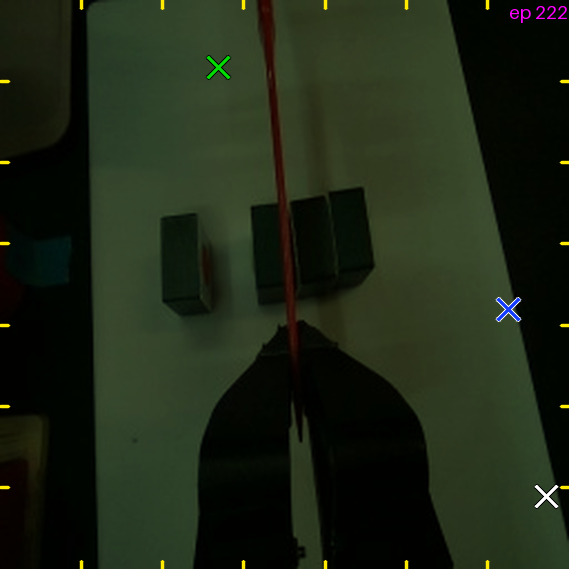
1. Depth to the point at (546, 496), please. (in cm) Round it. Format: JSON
{"answer_cm": 21}
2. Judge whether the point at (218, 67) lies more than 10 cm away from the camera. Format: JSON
{"answer": true}
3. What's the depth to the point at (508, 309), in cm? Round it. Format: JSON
{"answer_cm": 23}
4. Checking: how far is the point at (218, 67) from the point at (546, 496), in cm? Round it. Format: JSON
{"answer_cm": 32}
